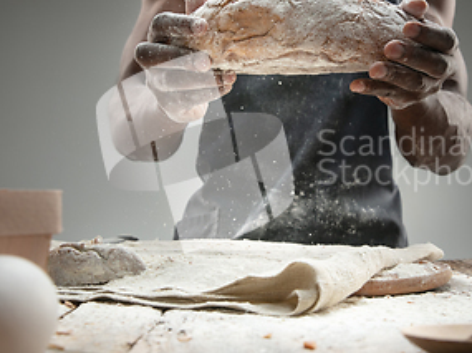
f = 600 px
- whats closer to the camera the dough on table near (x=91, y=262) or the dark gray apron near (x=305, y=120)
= dough on table
